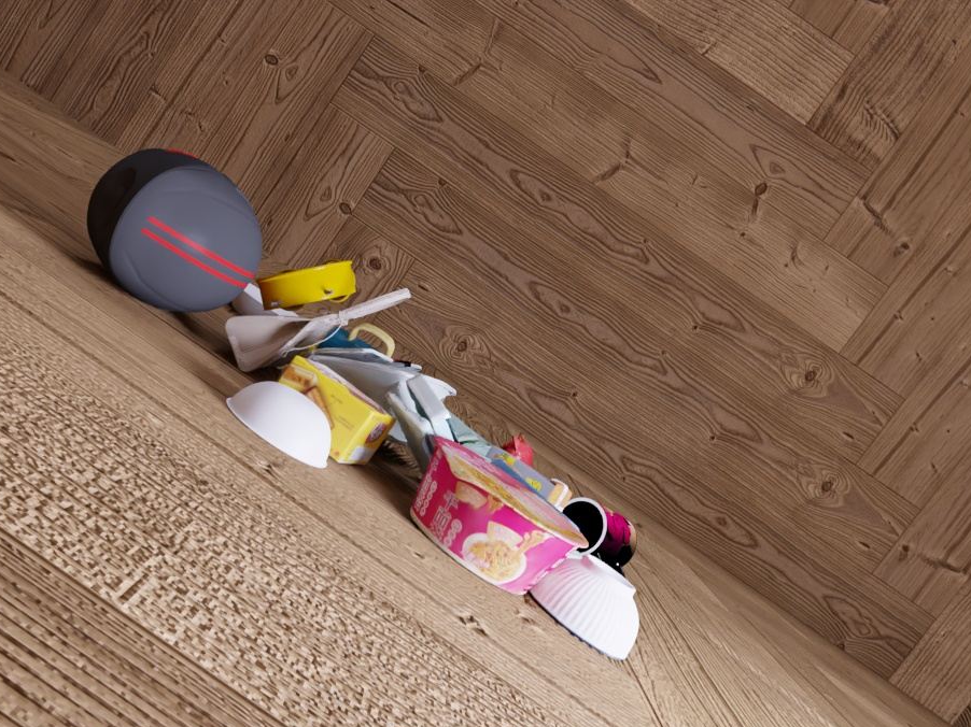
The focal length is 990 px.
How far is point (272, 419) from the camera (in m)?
0.888
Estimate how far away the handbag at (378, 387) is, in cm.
117.1
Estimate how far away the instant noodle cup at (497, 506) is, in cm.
95.3
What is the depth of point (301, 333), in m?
1.115
